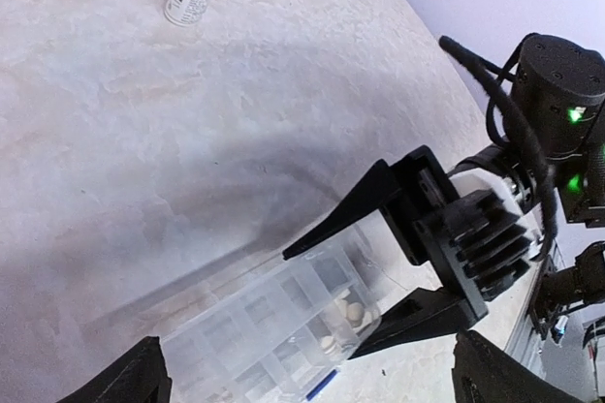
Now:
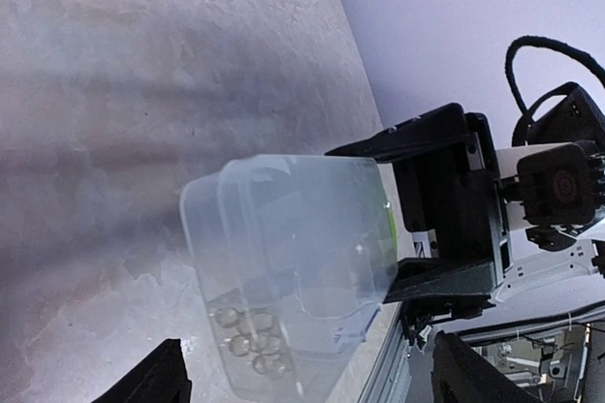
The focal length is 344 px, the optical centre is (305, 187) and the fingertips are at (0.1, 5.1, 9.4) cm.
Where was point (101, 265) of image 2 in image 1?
[189, 291]
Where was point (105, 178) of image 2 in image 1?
[186, 222]
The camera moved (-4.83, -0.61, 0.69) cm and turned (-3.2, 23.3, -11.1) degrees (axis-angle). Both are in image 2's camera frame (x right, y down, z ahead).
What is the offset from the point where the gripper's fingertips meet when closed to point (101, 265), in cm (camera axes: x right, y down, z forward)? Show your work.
Match in image 1: (189, 291)
Lens distortion: too large to triangulate
Depth ≈ 13.2 cm
Right of the camera ≈ -9.1 cm
Down from the camera ≈ 3.5 cm
Offset = (right, down, depth) - fingertips = (-9.1, 3.5, 13.2) - (0.1, 5.1, 9.4) = (-9.2, -1.6, 3.8) cm
Between the fingers? no
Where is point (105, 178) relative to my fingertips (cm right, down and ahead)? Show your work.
Match in image 1: (186, 222)
Lens distortion: too large to triangulate
Depth ≈ 14.4 cm
Right of the camera ≈ -9.5 cm
Down from the camera ≈ -0.4 cm
Offset = (right, down, depth) - fingertips = (-9.5, -0.4, 14.4) - (0.1, 5.1, 9.4) = (-9.6, -5.5, 5.0) cm
Between the fingers? no
